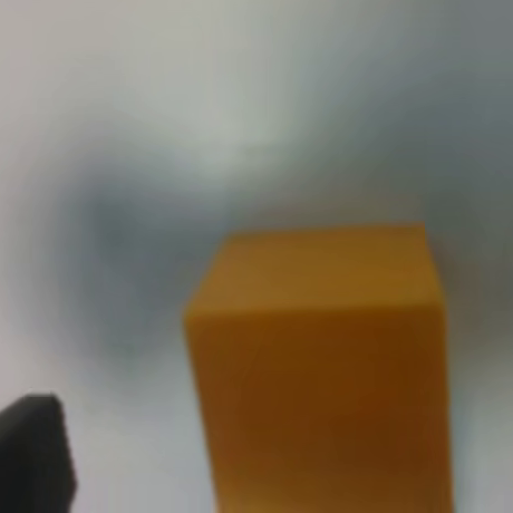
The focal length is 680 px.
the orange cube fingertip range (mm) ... 10
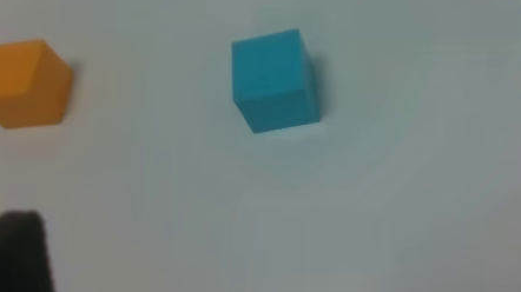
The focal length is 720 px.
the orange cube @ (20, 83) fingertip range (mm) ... 334
